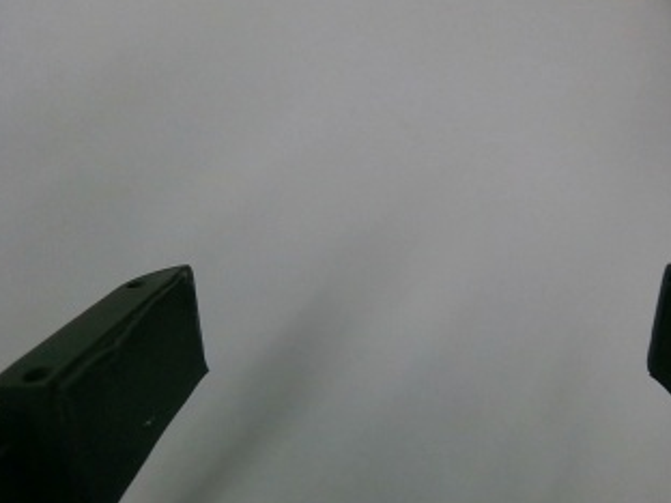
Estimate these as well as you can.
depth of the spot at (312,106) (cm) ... 19
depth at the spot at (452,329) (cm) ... 16
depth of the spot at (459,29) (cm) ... 22
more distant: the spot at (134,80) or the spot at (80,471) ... spot at (134,80)
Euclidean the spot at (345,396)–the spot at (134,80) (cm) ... 14
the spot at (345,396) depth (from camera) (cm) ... 15
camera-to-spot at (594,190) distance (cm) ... 19
